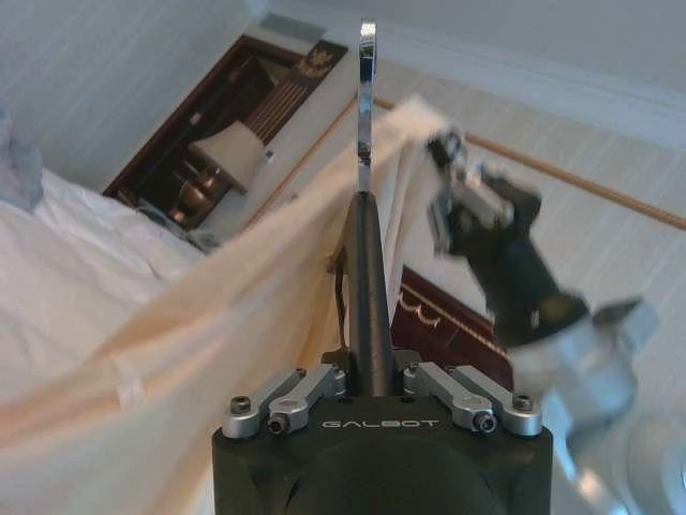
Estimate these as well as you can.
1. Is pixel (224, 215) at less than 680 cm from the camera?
Yes
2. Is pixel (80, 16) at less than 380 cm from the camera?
Yes
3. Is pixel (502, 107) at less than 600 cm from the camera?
Yes
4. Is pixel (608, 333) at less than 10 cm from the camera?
No
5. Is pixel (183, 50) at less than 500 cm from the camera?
Yes
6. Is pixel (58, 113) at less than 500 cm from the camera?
Yes
